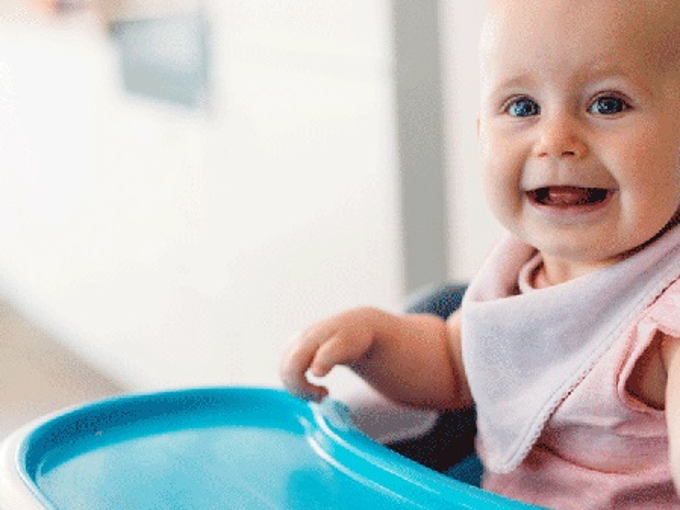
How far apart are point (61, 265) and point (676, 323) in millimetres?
2472

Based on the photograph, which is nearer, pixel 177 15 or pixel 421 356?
pixel 421 356

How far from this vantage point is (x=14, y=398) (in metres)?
2.80

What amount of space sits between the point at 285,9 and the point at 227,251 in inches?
19.2

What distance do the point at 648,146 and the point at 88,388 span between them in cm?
220

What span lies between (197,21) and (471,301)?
1.36m

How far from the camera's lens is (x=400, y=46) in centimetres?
167

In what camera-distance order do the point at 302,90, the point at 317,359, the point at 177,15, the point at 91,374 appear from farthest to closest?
the point at 91,374 > the point at 177,15 > the point at 302,90 > the point at 317,359

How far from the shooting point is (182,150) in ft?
7.75

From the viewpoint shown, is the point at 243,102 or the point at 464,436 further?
the point at 243,102

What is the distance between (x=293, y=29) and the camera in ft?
6.27

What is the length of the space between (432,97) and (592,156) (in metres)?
0.88

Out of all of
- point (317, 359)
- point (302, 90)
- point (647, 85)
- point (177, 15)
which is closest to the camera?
point (647, 85)

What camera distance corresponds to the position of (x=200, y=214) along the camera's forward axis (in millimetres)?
2339

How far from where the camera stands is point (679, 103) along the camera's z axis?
0.82m

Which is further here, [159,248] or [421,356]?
[159,248]

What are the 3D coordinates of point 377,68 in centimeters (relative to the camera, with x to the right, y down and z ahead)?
(5, -24, 170)

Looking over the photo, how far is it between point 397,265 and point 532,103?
35.4 inches

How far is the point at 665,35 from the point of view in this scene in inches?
31.9

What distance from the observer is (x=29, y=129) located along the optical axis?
10.3 feet

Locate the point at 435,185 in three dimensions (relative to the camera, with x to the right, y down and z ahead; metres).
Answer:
(0.13, -0.09, 1.70)

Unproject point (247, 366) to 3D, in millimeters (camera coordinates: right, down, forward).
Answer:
(-159, 193, 2233)

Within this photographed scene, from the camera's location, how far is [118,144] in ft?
8.68
